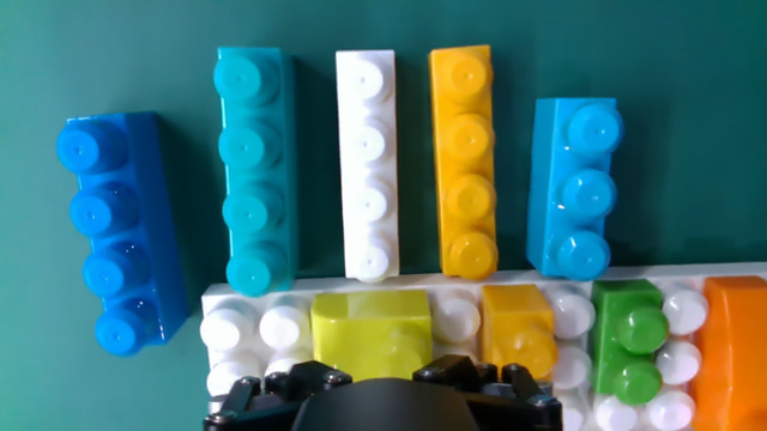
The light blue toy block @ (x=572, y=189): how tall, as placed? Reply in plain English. It's 6.0 cm tall.
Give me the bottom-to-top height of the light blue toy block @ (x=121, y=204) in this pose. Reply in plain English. It's 6.1 cm tall.
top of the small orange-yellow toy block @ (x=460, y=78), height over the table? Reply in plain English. It reaches 4.0 cm.
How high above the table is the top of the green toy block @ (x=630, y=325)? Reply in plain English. It reaches 5.7 cm.
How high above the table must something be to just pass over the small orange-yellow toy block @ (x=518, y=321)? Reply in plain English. It reaches 7.4 cm.
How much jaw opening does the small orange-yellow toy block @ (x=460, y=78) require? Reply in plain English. It measures about 3.2 cm.
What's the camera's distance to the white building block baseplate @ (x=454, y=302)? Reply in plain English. 29.6 cm.
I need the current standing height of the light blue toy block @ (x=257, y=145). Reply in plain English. It stands 6.5 cm high.
